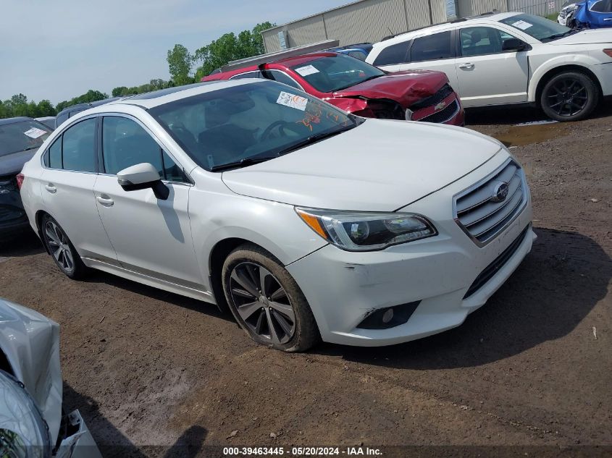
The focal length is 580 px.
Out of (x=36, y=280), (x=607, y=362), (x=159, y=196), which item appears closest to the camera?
(x=607, y=362)

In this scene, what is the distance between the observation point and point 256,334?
3.80 metres

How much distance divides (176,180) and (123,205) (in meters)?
0.63

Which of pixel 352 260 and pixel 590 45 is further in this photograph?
pixel 590 45

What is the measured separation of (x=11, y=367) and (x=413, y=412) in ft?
6.18

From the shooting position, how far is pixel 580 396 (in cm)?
277

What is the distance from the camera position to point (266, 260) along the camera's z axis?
3.39 meters

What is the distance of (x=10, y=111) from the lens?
66.6 metres

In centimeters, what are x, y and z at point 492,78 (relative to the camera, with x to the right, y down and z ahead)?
(286, -232, 894)

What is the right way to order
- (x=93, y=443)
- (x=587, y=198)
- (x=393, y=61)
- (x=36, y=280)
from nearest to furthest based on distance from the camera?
(x=93, y=443)
(x=587, y=198)
(x=36, y=280)
(x=393, y=61)

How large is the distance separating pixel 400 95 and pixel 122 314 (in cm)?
437

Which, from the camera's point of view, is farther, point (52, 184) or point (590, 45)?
point (590, 45)

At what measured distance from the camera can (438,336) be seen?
3.54m

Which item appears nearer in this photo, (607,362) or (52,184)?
(607,362)

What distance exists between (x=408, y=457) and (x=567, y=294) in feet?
5.56

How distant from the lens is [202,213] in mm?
3682

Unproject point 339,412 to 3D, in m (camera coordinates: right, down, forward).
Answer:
(0.17, 0.96, 3.03)

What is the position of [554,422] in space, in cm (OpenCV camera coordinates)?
(113, 88, 263)

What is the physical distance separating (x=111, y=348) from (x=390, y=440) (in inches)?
97.2

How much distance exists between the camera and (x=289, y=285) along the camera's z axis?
10.9 feet

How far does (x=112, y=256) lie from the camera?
4.75 metres

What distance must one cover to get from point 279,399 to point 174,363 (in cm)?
99

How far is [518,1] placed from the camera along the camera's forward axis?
117 feet
